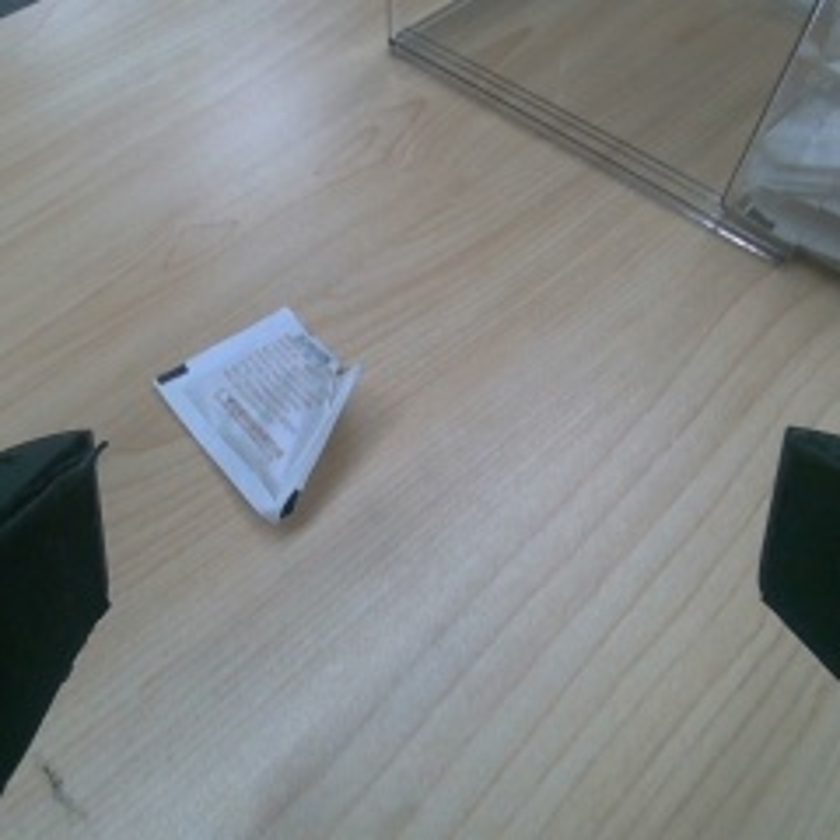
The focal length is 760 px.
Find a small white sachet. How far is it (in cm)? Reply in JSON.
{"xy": [253, 393], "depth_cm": 22.6}
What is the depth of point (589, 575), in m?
0.198
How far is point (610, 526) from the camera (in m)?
0.206
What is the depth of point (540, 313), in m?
0.247
